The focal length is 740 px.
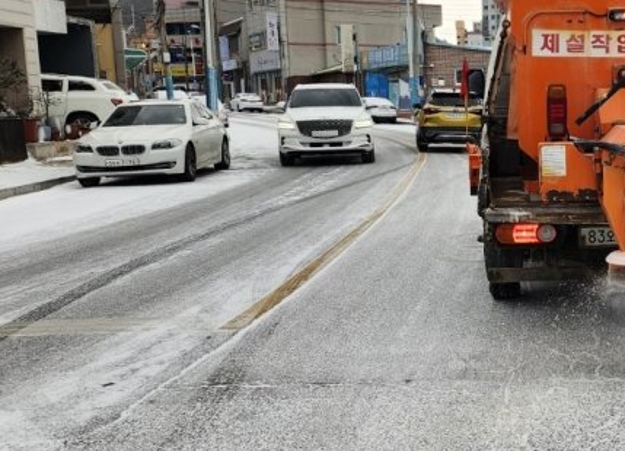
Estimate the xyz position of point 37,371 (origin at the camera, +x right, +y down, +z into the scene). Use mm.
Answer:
(-1556, 829, 4620)

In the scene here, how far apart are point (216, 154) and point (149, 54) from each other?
3295 cm

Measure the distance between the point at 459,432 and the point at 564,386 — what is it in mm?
788

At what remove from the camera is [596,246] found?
464 cm

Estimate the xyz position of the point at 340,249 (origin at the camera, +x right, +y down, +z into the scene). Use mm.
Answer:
(296, 241, 7693)

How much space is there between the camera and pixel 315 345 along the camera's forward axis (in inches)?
187

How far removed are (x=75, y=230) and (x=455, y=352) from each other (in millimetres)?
6698

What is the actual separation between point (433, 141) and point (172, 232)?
11867mm

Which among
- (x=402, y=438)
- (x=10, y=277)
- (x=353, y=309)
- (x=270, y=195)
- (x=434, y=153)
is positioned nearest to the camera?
(x=402, y=438)

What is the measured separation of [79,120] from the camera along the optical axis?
25.3 m

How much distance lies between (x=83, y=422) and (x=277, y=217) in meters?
6.38

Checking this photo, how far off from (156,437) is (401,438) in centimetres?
112

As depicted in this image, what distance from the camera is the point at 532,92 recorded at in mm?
5332

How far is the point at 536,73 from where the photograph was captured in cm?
530

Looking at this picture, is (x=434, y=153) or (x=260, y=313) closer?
(x=260, y=313)

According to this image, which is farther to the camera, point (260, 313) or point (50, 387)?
point (260, 313)

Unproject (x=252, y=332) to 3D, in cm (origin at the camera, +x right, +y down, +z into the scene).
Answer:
(-38, 70, 508)

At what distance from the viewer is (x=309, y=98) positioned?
18.7 meters

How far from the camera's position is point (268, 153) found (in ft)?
70.5

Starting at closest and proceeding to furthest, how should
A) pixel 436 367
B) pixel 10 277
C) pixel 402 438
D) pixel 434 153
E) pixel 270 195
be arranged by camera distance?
pixel 402 438 → pixel 436 367 → pixel 10 277 → pixel 270 195 → pixel 434 153

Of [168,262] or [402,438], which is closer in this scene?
[402,438]

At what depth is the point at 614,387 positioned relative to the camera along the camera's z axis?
379 centimetres

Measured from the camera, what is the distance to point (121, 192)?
13.9 m
